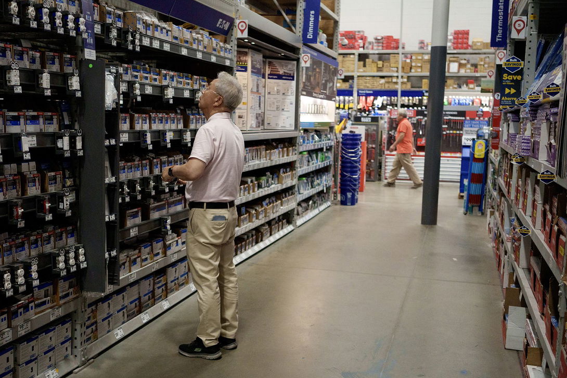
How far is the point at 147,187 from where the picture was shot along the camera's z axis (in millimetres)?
3954

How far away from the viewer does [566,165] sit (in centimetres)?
233

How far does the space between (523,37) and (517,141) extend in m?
1.19

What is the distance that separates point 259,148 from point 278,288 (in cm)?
192

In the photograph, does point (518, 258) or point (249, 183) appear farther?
point (249, 183)

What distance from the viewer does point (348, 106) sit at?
16577 millimetres

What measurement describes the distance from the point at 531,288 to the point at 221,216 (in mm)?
1947

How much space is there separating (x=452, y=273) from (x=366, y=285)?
1.11 meters

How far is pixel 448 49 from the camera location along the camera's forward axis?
16451mm

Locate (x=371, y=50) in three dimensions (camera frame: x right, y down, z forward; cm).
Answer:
(265, -414, 1711)

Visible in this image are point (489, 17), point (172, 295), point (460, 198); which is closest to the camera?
point (172, 295)

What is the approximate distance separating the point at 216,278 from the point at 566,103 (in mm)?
2291

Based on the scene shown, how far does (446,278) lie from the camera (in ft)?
18.8

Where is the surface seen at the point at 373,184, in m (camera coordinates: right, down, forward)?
(2.19, -0.12, 13.86)

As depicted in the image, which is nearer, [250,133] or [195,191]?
[195,191]

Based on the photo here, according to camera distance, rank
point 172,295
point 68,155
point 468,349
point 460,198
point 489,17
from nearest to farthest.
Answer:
point 68,155
point 468,349
point 172,295
point 460,198
point 489,17

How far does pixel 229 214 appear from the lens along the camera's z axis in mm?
3604

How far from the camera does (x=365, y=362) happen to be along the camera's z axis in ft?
12.1

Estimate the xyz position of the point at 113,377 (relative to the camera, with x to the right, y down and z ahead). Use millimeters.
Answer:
(-1012, 1117, 3376)

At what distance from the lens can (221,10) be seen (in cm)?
507

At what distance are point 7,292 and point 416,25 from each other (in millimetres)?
17000

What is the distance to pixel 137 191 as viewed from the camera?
3821 millimetres

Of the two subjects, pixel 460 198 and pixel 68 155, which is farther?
pixel 460 198
